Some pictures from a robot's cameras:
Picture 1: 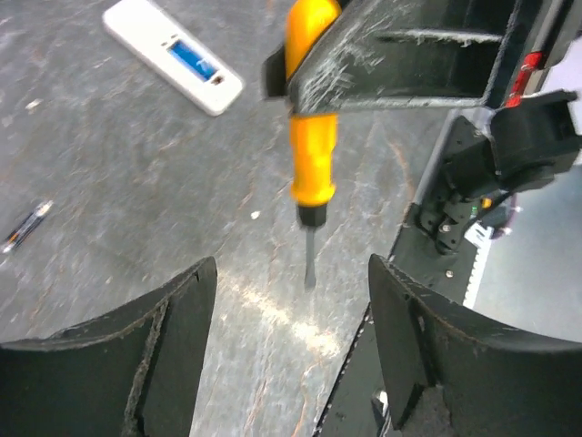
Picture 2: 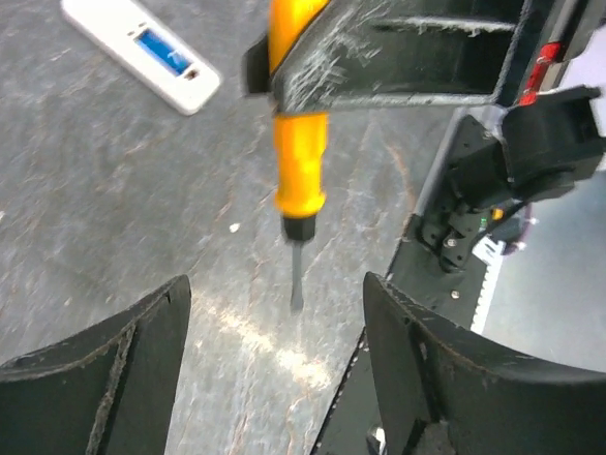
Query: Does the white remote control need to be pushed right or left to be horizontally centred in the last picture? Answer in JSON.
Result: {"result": "right"}
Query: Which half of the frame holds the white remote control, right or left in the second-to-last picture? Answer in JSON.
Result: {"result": "left"}
